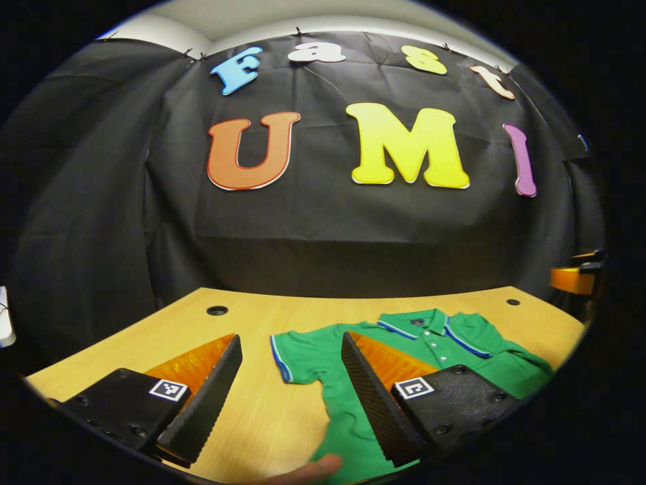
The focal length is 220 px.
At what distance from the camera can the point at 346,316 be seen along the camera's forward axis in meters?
0.448

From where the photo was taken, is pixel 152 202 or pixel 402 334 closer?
pixel 402 334

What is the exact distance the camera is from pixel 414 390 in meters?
0.061

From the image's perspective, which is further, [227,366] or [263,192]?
[263,192]

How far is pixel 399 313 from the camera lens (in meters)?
0.449

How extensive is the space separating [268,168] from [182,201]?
0.289m

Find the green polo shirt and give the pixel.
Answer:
(338, 411)

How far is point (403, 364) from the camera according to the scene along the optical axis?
3.74 inches

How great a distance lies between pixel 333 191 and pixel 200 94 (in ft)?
2.264

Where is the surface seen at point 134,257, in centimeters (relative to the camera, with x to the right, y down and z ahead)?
(-58.6, 5.1, 48.0)

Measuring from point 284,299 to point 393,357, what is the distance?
45.4cm

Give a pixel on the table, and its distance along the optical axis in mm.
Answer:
(150, 343), 236 mm

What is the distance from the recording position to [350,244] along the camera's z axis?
20.75 inches

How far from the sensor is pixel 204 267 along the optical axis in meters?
0.573

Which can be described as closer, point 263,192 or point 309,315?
point 309,315

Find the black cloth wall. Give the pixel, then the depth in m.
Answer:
(338, 229), 0.529 m

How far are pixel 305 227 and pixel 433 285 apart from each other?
1.310ft

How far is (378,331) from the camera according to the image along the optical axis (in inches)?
14.70

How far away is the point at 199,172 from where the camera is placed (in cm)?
54.8

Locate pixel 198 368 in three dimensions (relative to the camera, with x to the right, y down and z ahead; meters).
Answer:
(-0.062, 0.075, 0.080)
